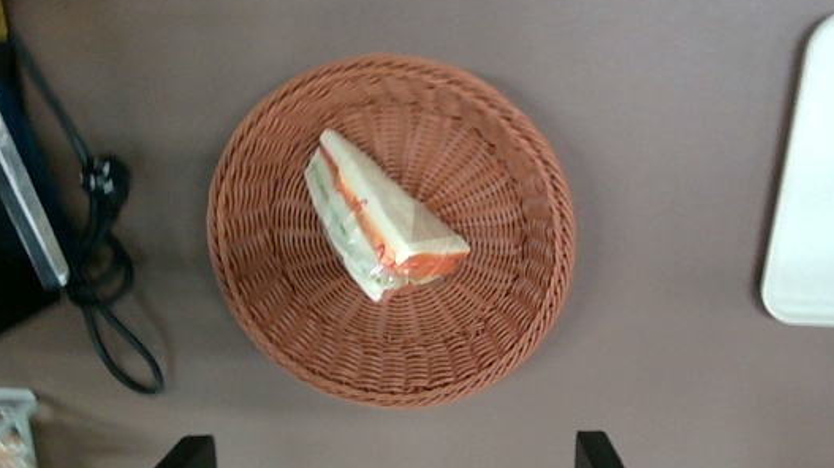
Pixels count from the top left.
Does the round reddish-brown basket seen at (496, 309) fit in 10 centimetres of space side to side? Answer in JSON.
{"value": false}

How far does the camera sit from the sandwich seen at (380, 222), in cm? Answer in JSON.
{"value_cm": 43.1}

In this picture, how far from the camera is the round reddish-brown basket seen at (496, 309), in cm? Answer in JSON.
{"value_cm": 54.3}

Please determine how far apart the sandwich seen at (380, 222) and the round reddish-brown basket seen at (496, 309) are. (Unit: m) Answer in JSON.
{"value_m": 0.158}

